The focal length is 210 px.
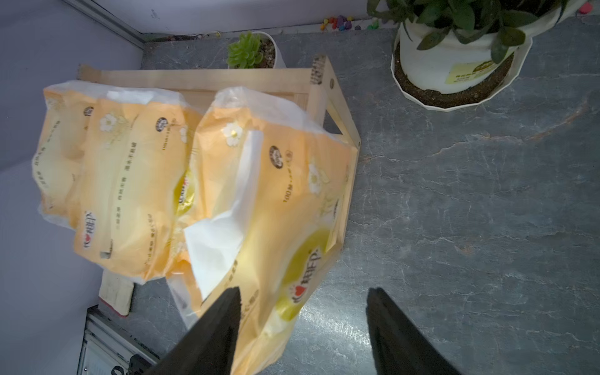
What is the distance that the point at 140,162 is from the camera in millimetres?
156

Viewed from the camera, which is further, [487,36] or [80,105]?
[80,105]

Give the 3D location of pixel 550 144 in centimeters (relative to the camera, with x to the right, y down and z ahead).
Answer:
(31.9, -4.4, 26.8)

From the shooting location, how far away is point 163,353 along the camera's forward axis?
47.9 centimetres

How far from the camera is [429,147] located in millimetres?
316

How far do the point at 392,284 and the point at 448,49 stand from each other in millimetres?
291

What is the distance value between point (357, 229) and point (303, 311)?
16.6 cm

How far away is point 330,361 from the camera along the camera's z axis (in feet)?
1.14

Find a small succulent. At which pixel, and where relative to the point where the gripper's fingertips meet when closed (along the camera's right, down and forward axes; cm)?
(250, 50), offset (-7.6, -23.4, 22.0)

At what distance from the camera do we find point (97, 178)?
0.17 meters

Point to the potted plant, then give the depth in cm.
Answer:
(455, 64), 22.8 cm

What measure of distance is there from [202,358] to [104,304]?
754 mm

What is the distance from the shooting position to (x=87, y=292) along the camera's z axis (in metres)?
0.58

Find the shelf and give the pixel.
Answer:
[344,107]

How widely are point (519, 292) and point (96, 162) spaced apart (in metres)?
0.48

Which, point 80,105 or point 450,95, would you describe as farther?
point 450,95

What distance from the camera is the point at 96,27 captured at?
50.7 centimetres

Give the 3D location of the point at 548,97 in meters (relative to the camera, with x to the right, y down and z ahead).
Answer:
(0.321, -0.102, 0.271)

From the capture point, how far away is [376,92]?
34.8 centimetres

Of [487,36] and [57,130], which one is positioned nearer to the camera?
[487,36]
